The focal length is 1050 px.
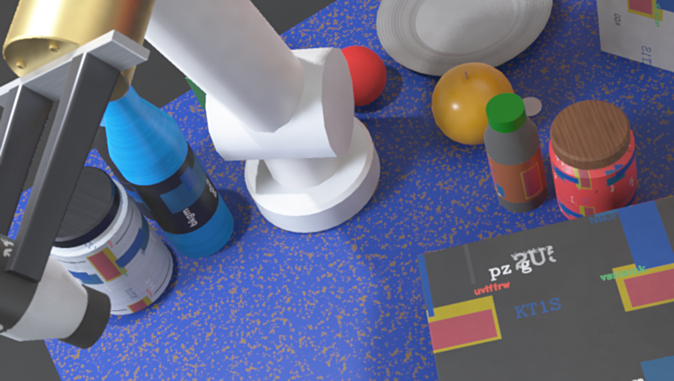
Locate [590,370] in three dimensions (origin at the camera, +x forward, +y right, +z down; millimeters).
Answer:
(732, 177, 125)

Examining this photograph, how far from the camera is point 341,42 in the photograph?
3.488 ft

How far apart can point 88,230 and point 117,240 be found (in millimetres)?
29

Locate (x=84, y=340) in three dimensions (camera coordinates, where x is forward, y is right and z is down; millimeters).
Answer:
(520, -125, 74)

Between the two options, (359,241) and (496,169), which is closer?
(496,169)

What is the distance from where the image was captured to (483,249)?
2.663ft

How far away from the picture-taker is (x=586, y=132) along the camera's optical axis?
80.3 centimetres

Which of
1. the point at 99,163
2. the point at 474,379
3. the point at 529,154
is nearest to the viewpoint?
the point at 474,379

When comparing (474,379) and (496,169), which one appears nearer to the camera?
(474,379)

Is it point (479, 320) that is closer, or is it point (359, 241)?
point (479, 320)

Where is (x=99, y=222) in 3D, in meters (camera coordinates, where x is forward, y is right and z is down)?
(0.841, -0.189, 0.026)

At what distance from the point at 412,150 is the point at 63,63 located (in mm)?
479

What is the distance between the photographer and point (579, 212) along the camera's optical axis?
84.5cm

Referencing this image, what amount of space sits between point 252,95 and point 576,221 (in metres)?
0.264

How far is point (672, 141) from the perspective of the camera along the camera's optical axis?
89.2 cm

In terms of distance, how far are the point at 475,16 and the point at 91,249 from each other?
17.22 inches

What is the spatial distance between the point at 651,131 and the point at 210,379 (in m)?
0.430

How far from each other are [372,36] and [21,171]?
566mm

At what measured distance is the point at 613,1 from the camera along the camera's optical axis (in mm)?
906

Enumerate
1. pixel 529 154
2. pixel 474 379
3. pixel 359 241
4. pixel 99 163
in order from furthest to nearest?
pixel 99 163
pixel 359 241
pixel 529 154
pixel 474 379

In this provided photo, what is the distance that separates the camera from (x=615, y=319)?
75.0 cm

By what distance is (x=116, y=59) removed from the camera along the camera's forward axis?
51.3cm

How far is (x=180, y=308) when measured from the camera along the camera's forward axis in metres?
0.924
